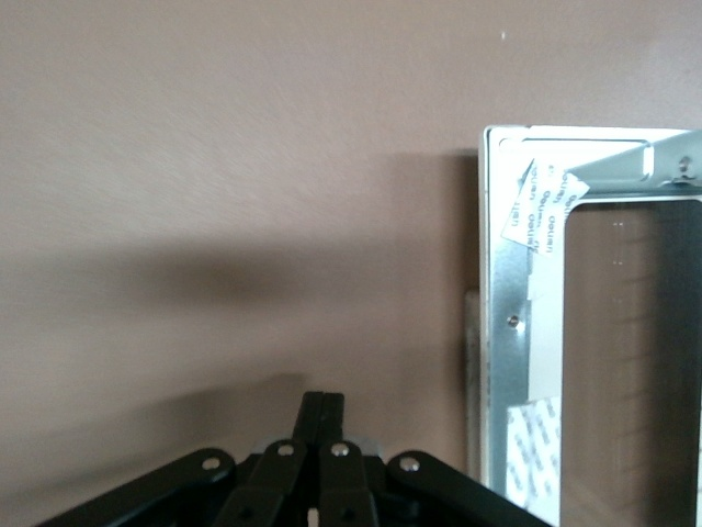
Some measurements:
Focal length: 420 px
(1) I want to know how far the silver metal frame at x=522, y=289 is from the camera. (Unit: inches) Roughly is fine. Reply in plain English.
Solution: In camera coordinates, the silver metal frame at x=522, y=289 has a depth of 7 inches.
